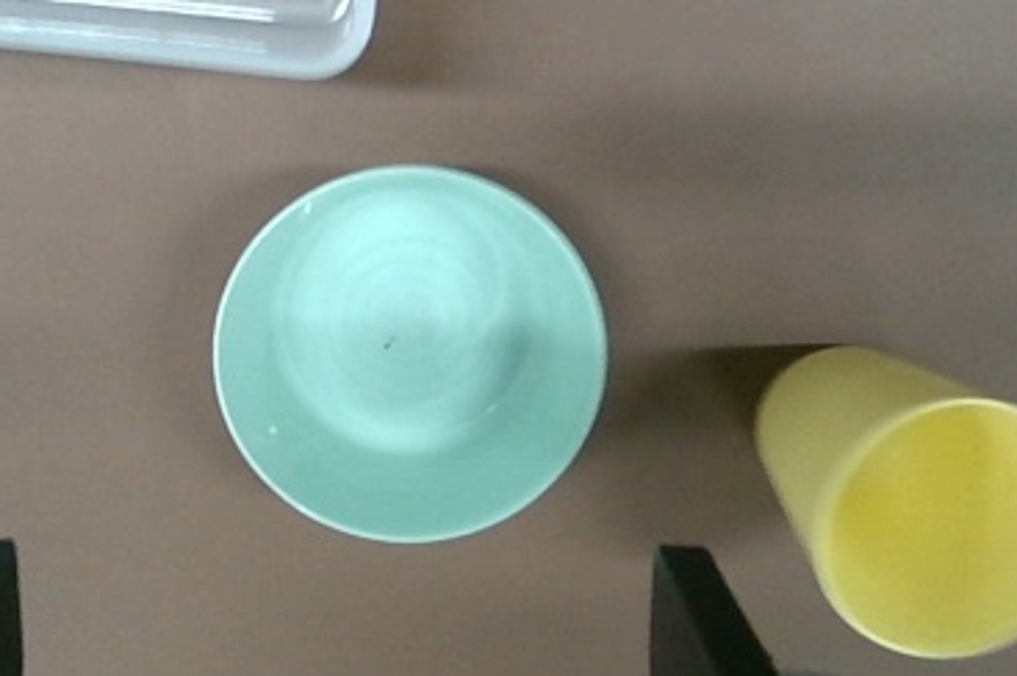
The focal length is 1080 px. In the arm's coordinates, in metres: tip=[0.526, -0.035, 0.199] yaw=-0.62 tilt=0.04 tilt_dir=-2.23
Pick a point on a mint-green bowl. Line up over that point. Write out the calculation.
Mint-green bowl: pixel (408, 328)
Spot straight below the gripper: (374, 303)
Error right in the picture ≈ 0.011 m
Error up in the picture ≈ -0.009 m
Picture right, in the arm's axes = (cos(yaw), sin(yaw)) = (cos(-0.62), sin(-0.62)) = (0.814, -0.581)
Picture up, in the arm's axes = (-sin(yaw), cos(yaw)) = (0.581, 0.814)
Move = error right × picture right + error up × picture up = 0.011 × (0.814, -0.581) + (-0.009) × (0.581, 0.814) = (0.004, -0.014) m
New position = tip + move = (0.526, -0.035) + (0.004, -0.014) = (0.530, -0.049) m
Distance to move = √(0.004² + (-0.014)²) = 0.015 m
Already lined up (within 0.02 m)? 0.015 < 0.02, so yes
